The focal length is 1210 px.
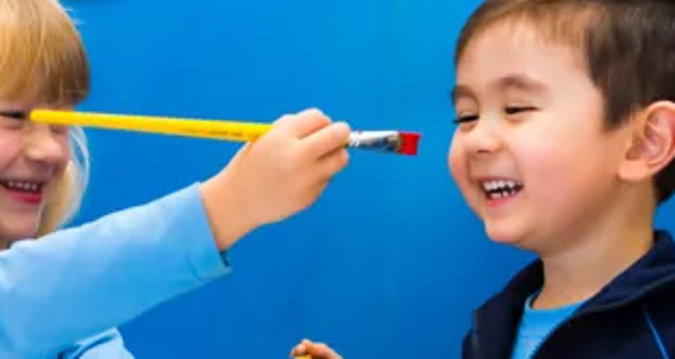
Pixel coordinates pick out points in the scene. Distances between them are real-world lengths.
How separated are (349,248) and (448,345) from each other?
155 millimetres

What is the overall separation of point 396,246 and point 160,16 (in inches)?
16.5

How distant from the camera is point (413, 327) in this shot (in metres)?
1.28

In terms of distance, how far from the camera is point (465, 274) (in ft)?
4.10

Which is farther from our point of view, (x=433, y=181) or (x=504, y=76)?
(x=433, y=181)

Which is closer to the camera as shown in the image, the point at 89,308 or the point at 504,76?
the point at 89,308

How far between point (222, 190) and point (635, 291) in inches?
14.6

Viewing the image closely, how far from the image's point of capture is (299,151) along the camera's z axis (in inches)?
28.9

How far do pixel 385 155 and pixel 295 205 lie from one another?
0.55m

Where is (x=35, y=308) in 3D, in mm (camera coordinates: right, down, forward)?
(-186, 79, 739)

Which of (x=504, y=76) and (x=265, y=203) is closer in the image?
(x=265, y=203)

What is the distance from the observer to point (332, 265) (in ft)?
4.39

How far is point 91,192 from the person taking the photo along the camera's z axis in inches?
59.8

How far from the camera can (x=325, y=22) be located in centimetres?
133

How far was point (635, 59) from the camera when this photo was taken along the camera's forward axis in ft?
3.41

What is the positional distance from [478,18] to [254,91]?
14.6 inches

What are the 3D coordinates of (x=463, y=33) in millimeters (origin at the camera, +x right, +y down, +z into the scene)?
(113, -131, 1100)

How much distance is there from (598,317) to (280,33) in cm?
56

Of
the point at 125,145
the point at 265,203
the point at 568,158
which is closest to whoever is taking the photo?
the point at 265,203

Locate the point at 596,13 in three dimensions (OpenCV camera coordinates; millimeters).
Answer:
(218, -139, 1035)

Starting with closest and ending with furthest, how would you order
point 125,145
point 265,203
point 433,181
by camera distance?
point 265,203, point 433,181, point 125,145

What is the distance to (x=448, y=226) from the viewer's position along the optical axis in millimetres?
1256

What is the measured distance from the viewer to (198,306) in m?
1.45
